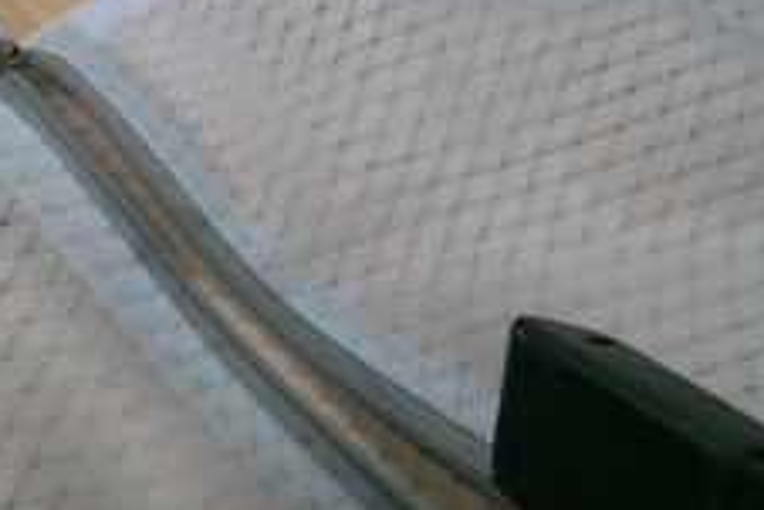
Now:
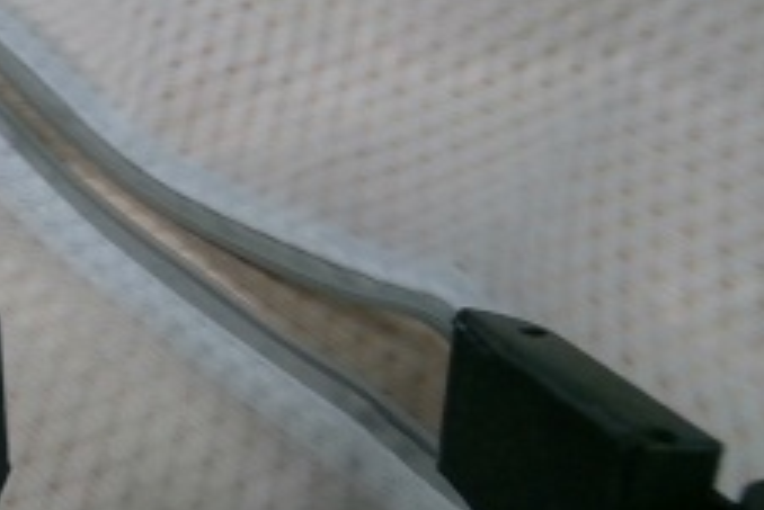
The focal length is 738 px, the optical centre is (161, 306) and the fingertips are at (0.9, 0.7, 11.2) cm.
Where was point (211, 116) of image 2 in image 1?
[368, 244]
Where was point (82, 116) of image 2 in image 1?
[217, 226]
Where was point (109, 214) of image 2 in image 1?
[238, 346]
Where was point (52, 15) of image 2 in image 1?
[190, 98]
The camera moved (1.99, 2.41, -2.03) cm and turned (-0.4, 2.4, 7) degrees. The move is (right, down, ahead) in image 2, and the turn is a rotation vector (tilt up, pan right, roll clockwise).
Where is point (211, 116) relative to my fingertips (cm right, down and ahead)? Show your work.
Same point in image 1: (368, 244)
Lens distortion: small
Corrected for the turn = (368, 244) rotated by (0.4, -2.4, -7) degrees = (326, 217)
Shift in x = 326 - 211 = 115 px
Pixels from centre = 326 - 161 = 165 px
Depth = (focal length × move right - pixels from centre × move ahead) / shift = (738 × 1.99 - 165 × (-2.03)) / 115 = (1468.62 - (-334.95)) / 115 = 1803.57 / 115 = 15.7 cm
Right of the camera = (x - centre x) × depth / focal length = (211 - 161) × 15.7 / 738 = 1.1 cm
Down from the camera = (y - centre y) × depth / focal length = (116 - 306) × 15.7 / 738 = -4.0 cm
Offset = (right, down, depth) - fingertips = (1.1, -4.0, 15.7) - (0.9, 0.7, 11.2) = (0.2, -4.7, 4.5) cm
Would closing now pinch that exact spot? no
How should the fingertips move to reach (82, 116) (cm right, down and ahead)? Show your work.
Same point in image 1: (217, 226)
Lens distortion: small
Corrected for the turn = (217, 226) rotated by (0.4, -2.4, -7) degrees = (176, 217)
Shift in y = 217 - 116 = 101 px
Pixels from centre = 217 - 306 = -89 px
Depth = (focal length × move down - pixels from centre × move ahead) / shift = (738 × 2.41 - (-89) × (-2.03)) / 101 = (1778.58 - 180.67) / 101 = 1597.91 / 101 = 15.8 cm
Right of the camera = (x - centre x) × depth / focal length = (82 - 161) × 15.8 / 738 = -1.7 cm
Down from the camera = (y - centre y) × depth / focal length = (116 - 306) × 15.8 / 738 = -4.1 cm
Offset = (right, down, depth) - fingertips = (-1.7, -4.1, 15.8) - (0.9, 0.7, 11.2) = (-2.6, -4.8, 4.6) cm
Would closing now pinch that exact spot? no
